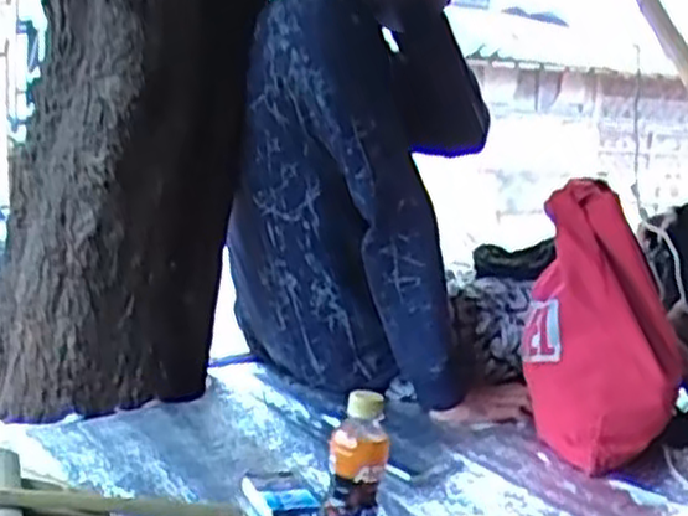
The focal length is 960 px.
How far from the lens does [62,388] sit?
3.818ft

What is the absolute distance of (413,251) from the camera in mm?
1265

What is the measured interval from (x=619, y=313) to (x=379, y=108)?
389mm

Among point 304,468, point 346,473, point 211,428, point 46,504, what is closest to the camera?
point 46,504

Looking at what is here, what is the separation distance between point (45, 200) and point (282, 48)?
0.337 m

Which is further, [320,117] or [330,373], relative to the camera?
[330,373]

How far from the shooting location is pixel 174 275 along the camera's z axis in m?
1.238

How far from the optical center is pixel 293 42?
113.1cm

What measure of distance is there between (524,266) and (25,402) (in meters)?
0.730

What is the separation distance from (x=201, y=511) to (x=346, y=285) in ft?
1.693

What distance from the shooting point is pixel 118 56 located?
1.097m

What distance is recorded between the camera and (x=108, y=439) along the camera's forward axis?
1.091 meters

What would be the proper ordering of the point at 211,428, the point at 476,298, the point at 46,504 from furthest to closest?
the point at 476,298
the point at 211,428
the point at 46,504

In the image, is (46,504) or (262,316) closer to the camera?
(46,504)

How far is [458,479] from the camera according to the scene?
3.556ft

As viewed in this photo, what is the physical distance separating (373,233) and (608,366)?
0.326m

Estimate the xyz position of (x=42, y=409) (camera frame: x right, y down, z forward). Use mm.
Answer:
(-366, 184, 1159)

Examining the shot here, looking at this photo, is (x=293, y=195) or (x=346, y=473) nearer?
(x=346, y=473)

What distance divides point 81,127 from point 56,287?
200mm

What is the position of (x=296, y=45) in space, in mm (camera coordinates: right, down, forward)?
(-55, -250, 1131)

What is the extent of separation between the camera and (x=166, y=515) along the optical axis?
31.08 inches

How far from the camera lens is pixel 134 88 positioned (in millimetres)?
1101

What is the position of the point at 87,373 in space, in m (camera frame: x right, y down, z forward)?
(-0.312, 0.141, 1.163)
